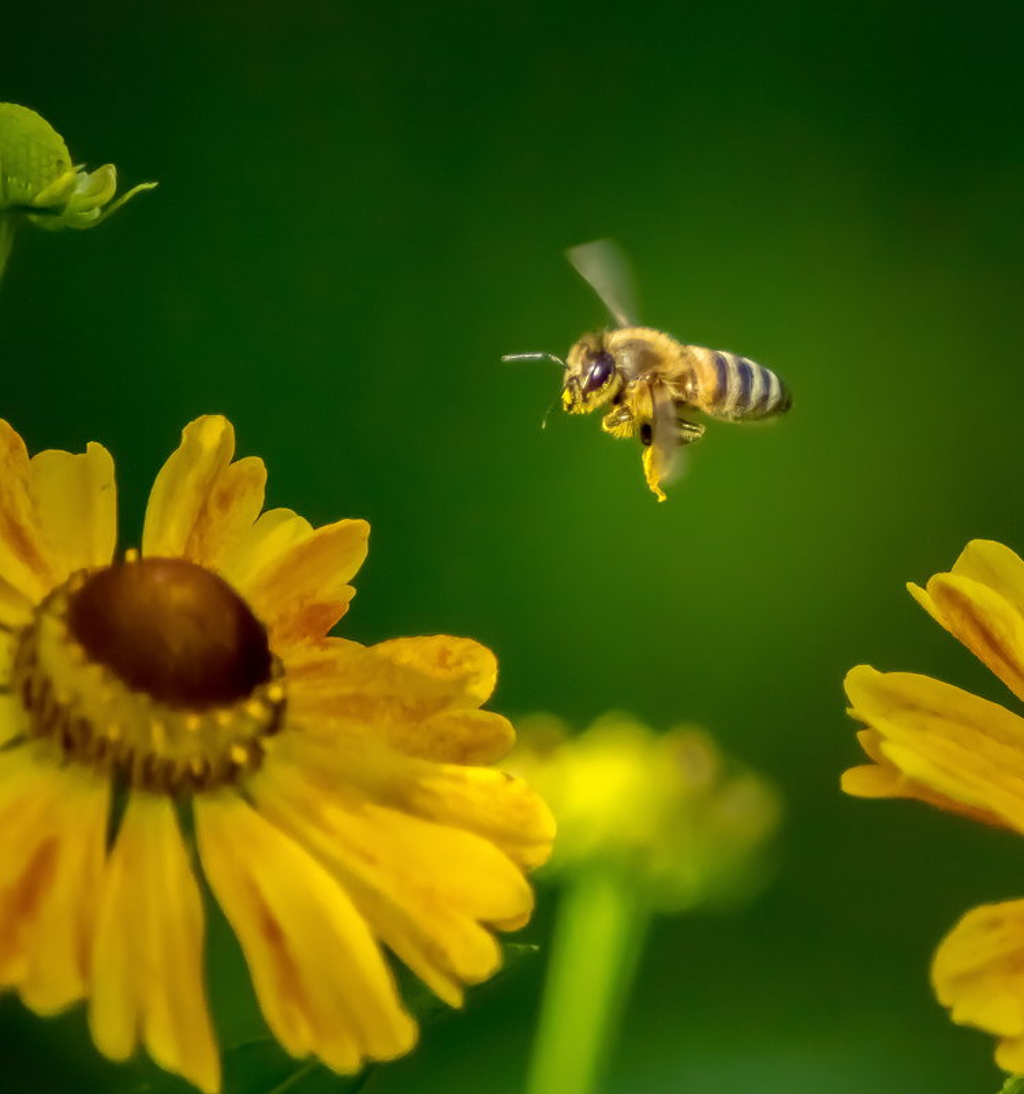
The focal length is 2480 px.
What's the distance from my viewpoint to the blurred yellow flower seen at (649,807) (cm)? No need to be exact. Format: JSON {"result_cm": 16}
